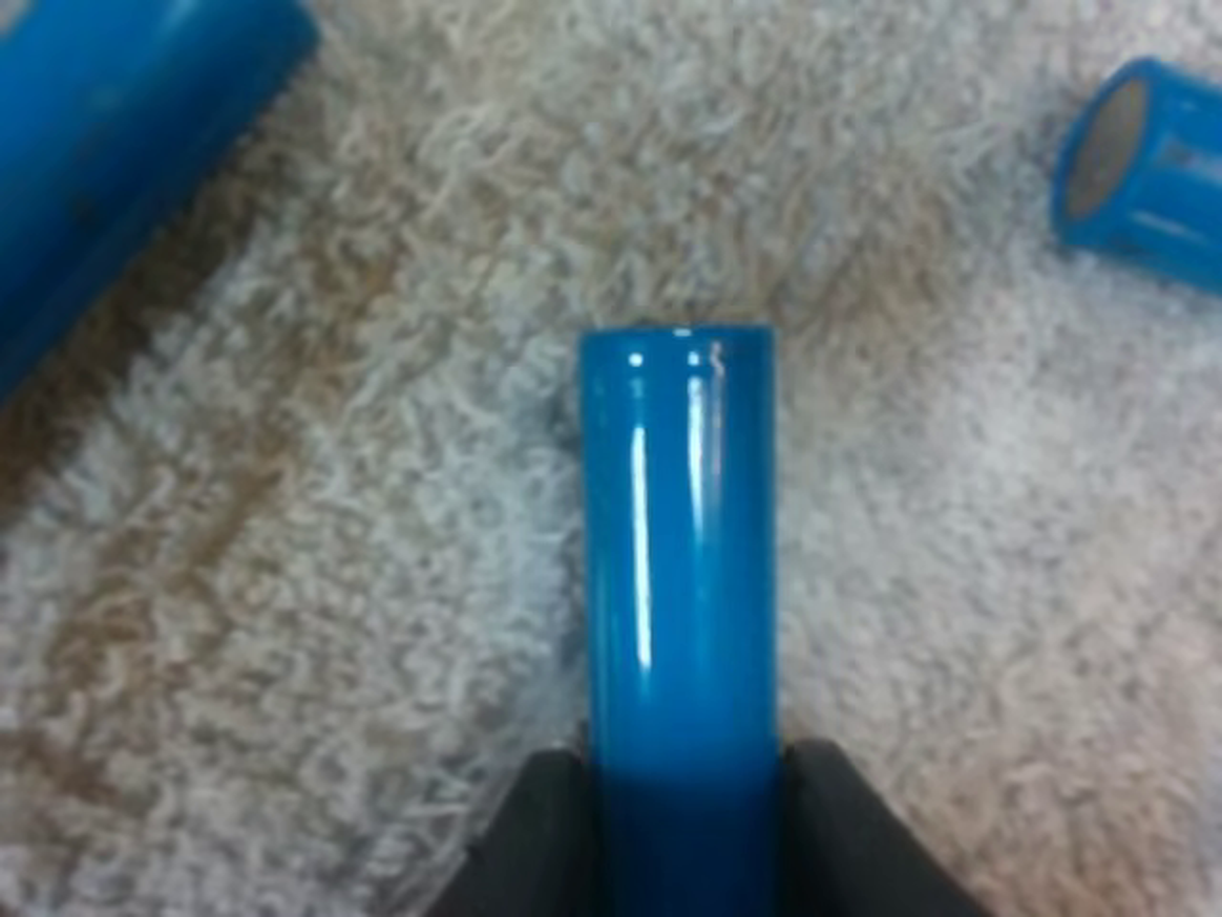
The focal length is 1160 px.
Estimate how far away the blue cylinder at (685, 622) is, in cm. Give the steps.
Actual size: about 1.5 cm
Edge pixels: (589, 624), (774, 621)
Apparent size = sqrt((774 - 589)^2 + (624 - 621)^2) = 185 px
Depth = focal length * actual size / apparent size = 1160 * 1.5 / 185 = 9.4 cm
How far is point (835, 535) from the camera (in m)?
0.120
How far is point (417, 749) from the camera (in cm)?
11.6
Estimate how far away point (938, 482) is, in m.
0.121
